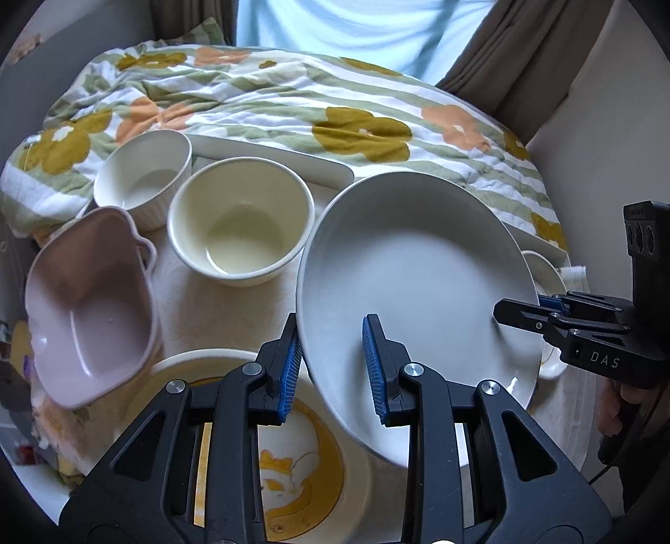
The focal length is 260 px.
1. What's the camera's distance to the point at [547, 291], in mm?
286 mm
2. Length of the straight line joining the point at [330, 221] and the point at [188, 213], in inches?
5.3 in
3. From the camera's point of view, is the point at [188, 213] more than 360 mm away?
no
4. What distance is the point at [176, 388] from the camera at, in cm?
6.3 cm
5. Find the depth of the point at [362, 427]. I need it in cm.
9.0 cm
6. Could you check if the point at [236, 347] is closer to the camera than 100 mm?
no
